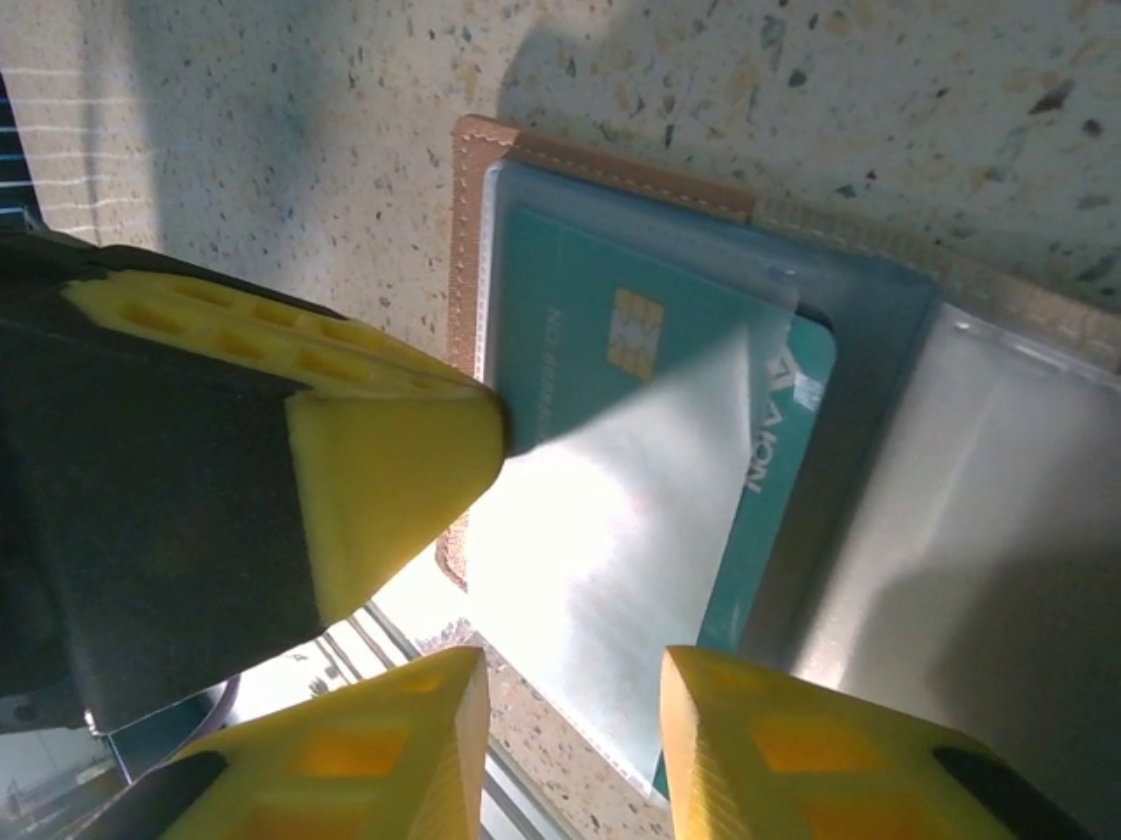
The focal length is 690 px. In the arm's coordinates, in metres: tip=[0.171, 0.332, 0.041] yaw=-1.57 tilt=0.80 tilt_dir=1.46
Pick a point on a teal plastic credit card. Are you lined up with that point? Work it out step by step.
Teal plastic credit card: pixel (594, 333)
Going straight down, the gripper lands at: (650, 627)
Offset right in the picture ≈ -0.011 m
Offset up in the picture ≈ 0.043 m
Picture right, in the arm's axes = (cos(yaw), sin(yaw)) = (cos(-1.57), sin(-1.57)) = (0.001, -1.000)
Picture up, in the arm's axes = (-sin(yaw), cos(yaw)) = (1.000, 0.001)
Move = offset right × picture right + offset up × picture up = -0.011 × (0.001, -1.000) + 0.043 × (1.000, 0.001) = (0.043, 0.011) m
Target = tip + move = (0.171, 0.332) + (0.043, 0.011) = (0.214, 0.343) m
Length of the move = √(0.043² + 0.011²) = 0.044 m
Lined up (within 0.02 m)? 0.044 ≥ 0.02, so no
